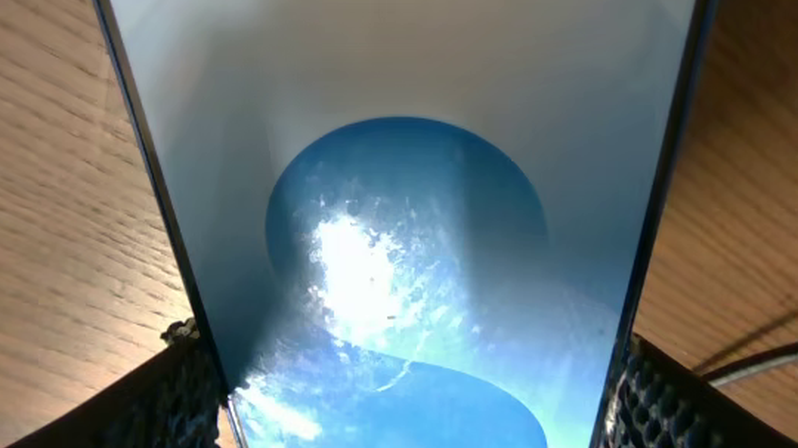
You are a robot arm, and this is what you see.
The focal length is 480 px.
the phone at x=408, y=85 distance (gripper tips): 2 inches.
